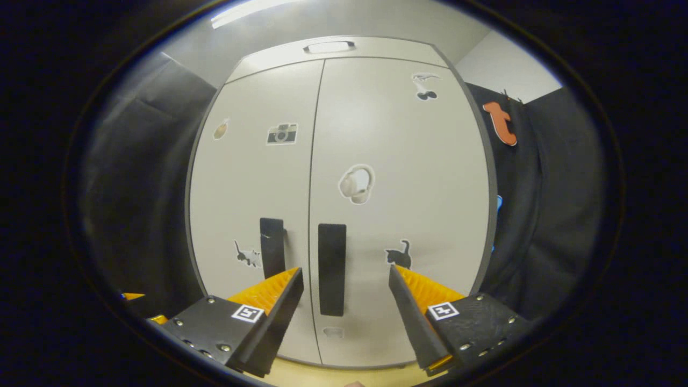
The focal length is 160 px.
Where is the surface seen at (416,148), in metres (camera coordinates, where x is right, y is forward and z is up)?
(0.106, 0.208, 0.097)

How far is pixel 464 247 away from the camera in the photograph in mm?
207

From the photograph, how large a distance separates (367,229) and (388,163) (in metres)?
0.105

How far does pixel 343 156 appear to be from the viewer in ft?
0.690

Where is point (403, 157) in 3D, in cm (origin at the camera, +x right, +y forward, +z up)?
(8.3, 20.8, 7.8)

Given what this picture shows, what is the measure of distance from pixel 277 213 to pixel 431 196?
22.1cm

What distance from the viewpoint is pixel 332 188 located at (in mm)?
211

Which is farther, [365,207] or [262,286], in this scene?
[365,207]

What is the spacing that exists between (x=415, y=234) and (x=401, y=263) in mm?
51

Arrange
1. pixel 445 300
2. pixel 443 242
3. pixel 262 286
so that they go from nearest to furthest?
pixel 445 300 < pixel 262 286 < pixel 443 242

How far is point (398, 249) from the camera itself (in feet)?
0.688

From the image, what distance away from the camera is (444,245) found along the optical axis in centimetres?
20.8

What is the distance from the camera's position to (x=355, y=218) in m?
0.211

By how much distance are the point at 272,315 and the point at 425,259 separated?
21.9 centimetres

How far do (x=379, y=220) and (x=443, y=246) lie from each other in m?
0.118

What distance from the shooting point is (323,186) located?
0.211 meters

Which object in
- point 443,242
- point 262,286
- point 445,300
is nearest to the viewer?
point 445,300

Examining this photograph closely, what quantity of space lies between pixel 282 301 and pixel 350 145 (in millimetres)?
214

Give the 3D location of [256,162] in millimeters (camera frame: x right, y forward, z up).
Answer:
(-136, 216, 77)

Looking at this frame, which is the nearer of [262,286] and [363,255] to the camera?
[262,286]

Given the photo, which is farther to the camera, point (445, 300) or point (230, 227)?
point (230, 227)

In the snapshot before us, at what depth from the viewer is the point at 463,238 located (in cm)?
20.8

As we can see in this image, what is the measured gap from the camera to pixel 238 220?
0.713ft
